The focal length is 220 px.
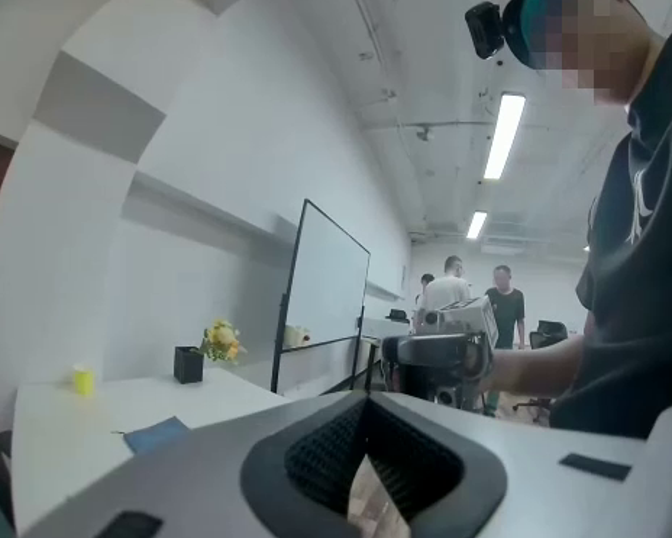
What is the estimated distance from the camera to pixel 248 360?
132.4cm

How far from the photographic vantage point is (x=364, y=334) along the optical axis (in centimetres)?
268.1

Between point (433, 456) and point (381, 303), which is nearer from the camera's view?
point (433, 456)

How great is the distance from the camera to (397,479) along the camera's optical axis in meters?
0.068

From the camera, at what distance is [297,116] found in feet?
4.619

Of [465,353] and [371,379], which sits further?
[371,379]

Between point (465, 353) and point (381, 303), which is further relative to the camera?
point (381, 303)

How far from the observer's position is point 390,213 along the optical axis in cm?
381.6

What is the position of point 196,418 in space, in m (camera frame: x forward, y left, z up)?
(0.492, 0.411, -0.409)

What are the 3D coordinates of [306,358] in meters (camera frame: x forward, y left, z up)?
(1.930, 0.290, -0.831)

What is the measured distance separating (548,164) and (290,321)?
3995mm

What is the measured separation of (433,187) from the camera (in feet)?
12.029

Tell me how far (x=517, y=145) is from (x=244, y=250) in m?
3.478

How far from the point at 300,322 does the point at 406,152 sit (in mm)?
2752

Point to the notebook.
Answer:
(160, 434)

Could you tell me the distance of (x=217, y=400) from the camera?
620 millimetres

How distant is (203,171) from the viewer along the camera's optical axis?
2.869ft

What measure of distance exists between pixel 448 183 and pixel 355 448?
4.208 meters
